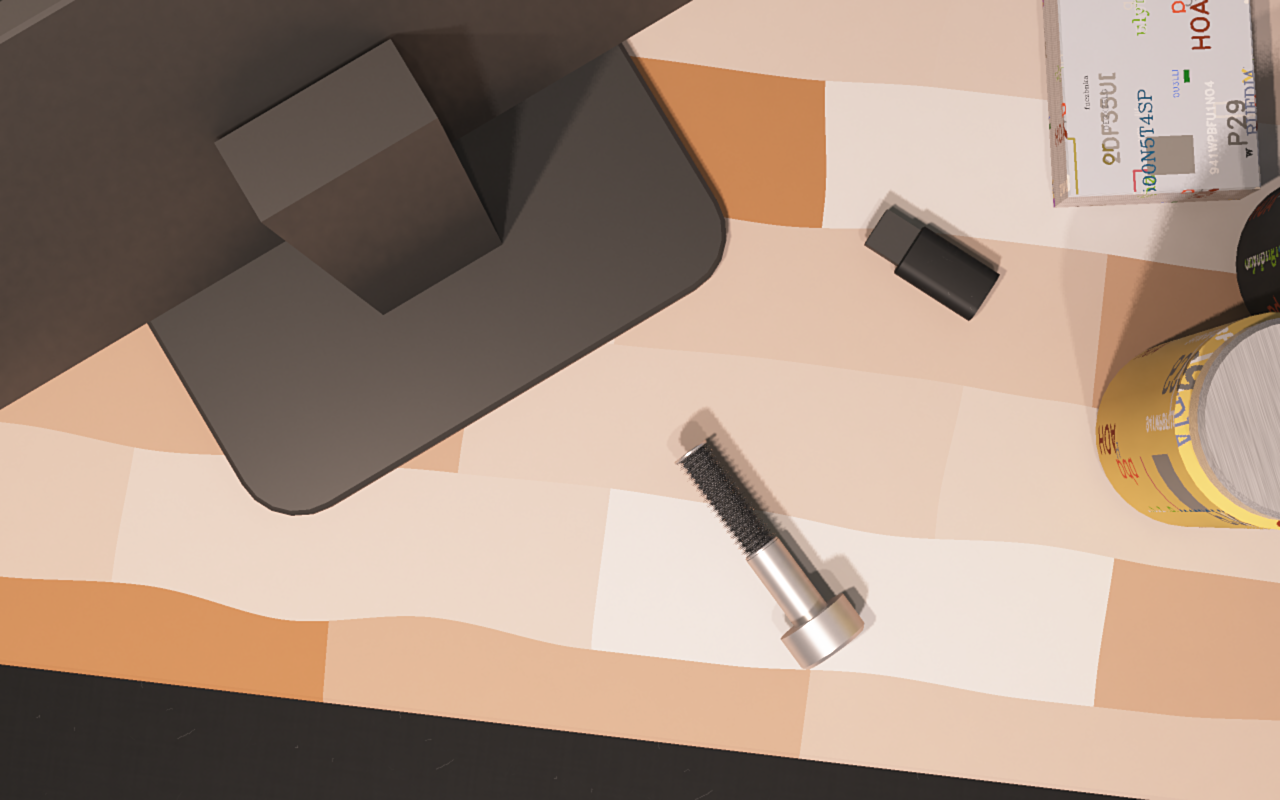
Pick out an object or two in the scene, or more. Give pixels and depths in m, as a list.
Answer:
- plug (933, 264): 0.828 m

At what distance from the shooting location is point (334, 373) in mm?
829

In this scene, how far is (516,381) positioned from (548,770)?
2.604ft

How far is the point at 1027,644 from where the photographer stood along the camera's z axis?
2.736 feet

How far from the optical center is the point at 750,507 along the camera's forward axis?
32.33 inches

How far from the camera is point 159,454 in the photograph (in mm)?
838

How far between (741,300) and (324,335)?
16.7cm

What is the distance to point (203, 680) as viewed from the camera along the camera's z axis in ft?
2.733

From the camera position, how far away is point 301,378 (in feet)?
2.721

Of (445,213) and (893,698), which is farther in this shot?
(893,698)

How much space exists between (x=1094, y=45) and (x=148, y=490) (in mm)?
413

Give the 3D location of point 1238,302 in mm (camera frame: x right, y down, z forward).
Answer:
(241, -39, 841)

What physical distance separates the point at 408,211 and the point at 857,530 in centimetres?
26.2

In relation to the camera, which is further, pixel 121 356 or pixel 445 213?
pixel 121 356

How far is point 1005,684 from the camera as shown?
0.833 m

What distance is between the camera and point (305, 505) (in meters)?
0.827

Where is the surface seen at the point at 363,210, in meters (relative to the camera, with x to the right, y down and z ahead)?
(-0.082, -0.056, 0.621)
